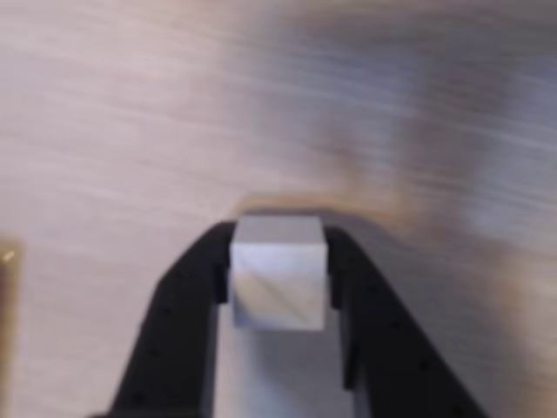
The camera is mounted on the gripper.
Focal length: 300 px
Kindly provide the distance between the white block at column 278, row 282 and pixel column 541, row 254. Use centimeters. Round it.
13
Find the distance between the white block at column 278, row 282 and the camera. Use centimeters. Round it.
11
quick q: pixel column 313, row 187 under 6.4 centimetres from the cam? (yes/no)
no
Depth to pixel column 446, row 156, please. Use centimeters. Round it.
14
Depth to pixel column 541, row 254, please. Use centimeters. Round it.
14
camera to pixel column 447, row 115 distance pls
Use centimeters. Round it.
13
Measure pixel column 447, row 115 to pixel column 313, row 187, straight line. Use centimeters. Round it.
7
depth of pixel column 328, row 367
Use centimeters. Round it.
15
